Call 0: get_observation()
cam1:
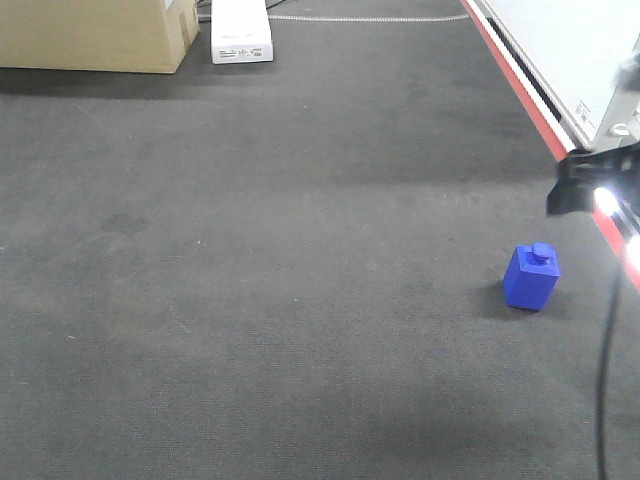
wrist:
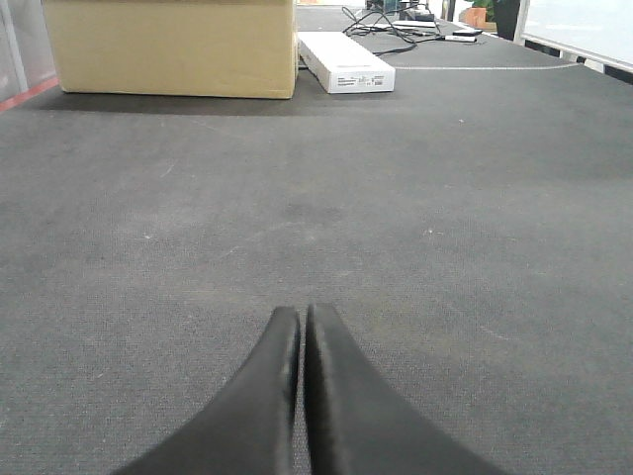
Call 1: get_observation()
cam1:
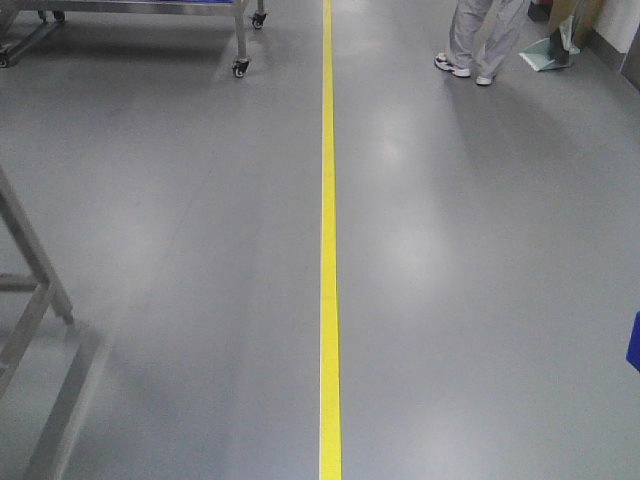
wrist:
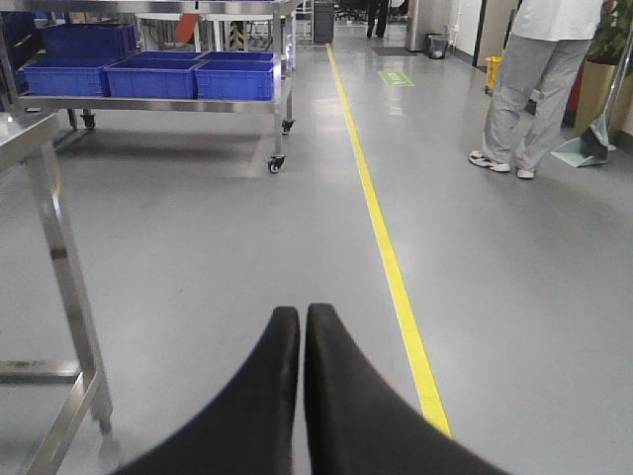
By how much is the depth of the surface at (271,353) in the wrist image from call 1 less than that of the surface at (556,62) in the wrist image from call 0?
123.4cm

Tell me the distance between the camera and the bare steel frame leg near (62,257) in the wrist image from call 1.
98.9cm

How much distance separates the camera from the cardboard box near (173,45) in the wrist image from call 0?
92.1cm

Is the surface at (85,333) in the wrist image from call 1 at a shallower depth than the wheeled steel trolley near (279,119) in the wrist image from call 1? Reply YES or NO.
YES

